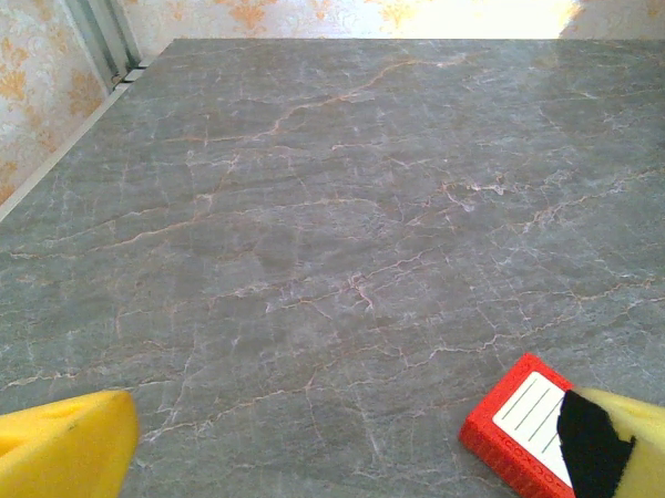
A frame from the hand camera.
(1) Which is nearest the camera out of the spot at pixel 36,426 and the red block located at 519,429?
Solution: The spot at pixel 36,426
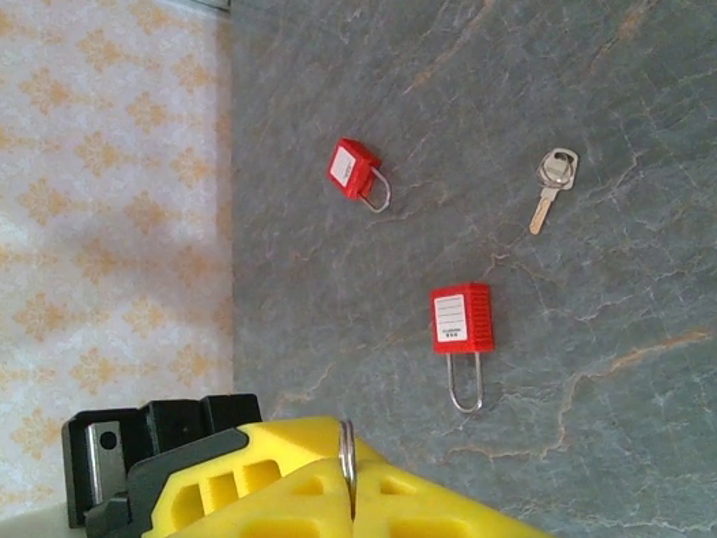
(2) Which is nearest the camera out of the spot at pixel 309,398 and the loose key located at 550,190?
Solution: The loose key located at 550,190
